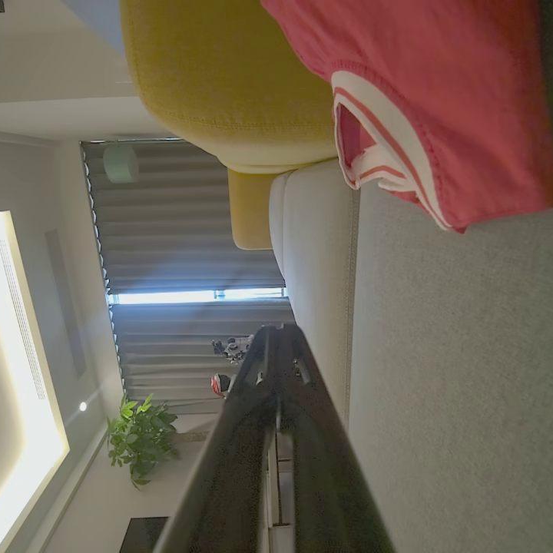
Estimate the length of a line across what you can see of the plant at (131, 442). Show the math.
Actual size ≈ 71.9 cm
Endpoints: (110, 459), (169, 413)
Size in pixels = √((169 - 110)² + (459 - 413)²) = 75 px
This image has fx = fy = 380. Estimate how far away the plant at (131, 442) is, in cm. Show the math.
Depth = focal length · actual size / size in pixels = 380 · 71.9 / 75 = 364.3 cm
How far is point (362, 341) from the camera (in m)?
0.39
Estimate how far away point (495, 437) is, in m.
0.18
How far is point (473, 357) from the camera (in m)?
0.20
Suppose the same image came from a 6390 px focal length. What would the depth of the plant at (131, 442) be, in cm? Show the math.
Depth = focal length · actual size / size in pixels = 6390 · 71.9 / 75 = 6125.9 cm
